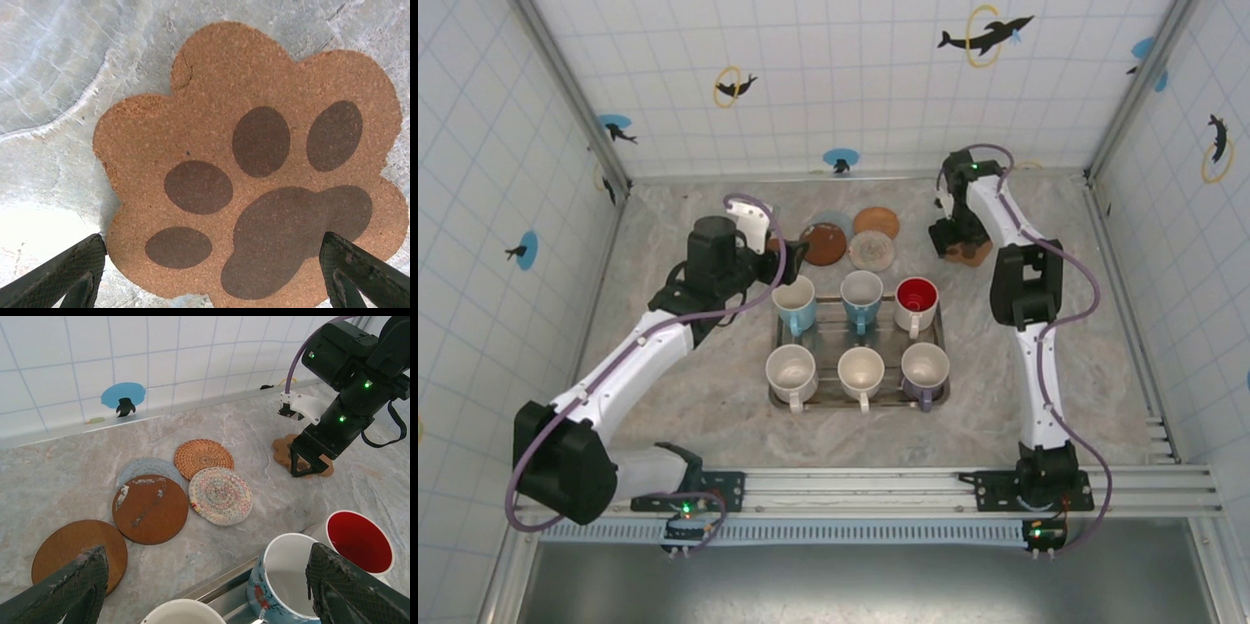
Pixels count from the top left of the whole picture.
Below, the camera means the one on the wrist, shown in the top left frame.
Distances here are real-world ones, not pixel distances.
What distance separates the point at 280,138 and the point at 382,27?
0.163ft

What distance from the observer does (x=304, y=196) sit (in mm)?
94

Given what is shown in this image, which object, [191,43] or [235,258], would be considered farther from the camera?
[235,258]

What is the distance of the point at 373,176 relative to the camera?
0.094m

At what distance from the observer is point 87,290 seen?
3.25 inches

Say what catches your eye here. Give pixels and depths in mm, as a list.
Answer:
- paw-print cork coaster (250, 167): 87 mm

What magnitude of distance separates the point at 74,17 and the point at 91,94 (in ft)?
0.073

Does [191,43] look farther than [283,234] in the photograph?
No

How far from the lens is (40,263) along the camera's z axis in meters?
0.100

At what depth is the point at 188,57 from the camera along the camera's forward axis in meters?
0.075

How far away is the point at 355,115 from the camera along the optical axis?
0.086 m

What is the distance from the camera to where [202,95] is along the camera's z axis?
0.079 m

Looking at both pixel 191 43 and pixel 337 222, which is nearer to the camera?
pixel 191 43

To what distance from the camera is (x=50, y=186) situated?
90 millimetres

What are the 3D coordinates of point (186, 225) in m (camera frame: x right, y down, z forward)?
(-0.008, 0.026, 0.093)

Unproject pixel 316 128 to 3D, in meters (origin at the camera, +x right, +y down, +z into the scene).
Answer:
(0.037, -0.009, 0.086)

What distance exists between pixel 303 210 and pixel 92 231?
0.269 ft
